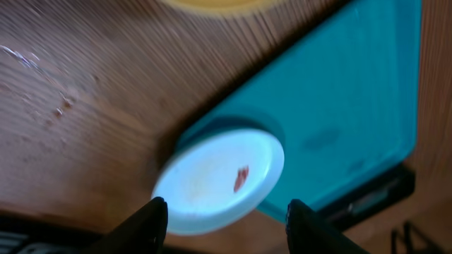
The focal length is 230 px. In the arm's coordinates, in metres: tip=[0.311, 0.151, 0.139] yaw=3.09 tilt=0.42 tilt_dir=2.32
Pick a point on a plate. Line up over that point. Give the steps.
Plate: pixel (219, 178)
Spot straight below the gripper: (175, 56)
Error right in the image ≈ 0.033 m
Error up in the image ≈ -0.178 m
Image right, in the arm's axes = (cos(yaw), sin(yaw)) = (cos(3.09), sin(3.09)) = (-0.999, 0.052)
Image up, in the arm's axes = (-sin(yaw), cos(yaw)) = (-0.052, -0.999)
Move = error right * image right + error up * image up = 0.033 * (-0.999, 0.052) + (-0.178) * (-0.052, -0.999) = (-0.024, 0.180) m
Target = tip + move = (0.311, 0.151) + (-0.024, 0.180) = (0.287, 0.331) m
Distance to move = sqrt((-0.024)^2 + 0.180^2) = 0.182 m
Lined up to begin with (within 0.02 m)? 0.182 >= 0.02, so no
